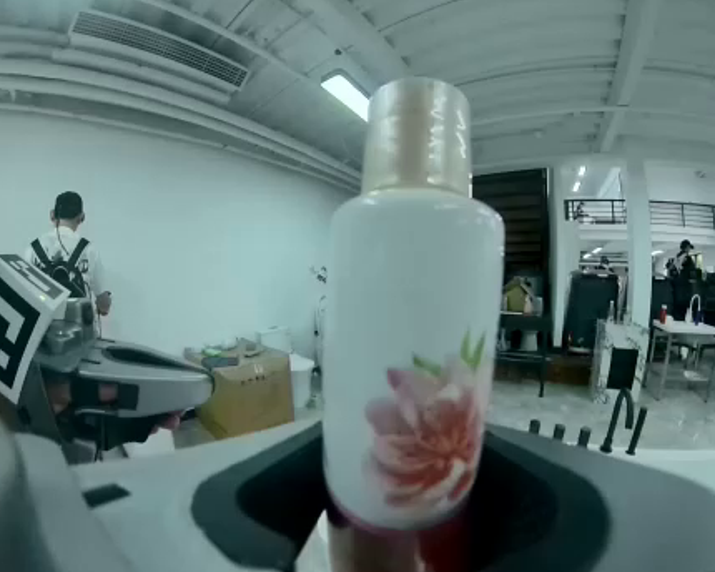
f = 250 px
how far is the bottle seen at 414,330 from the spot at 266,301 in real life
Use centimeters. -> About 274.8 cm, straight-line.
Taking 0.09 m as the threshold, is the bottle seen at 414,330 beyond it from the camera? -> No
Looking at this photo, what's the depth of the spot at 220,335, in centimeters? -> I'd estimate 224.3 cm.
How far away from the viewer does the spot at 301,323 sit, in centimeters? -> Maybe 296.2 cm.
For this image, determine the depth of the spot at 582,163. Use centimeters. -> Around 199.6 cm.
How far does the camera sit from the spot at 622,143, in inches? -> Its depth is about 62.8 in.
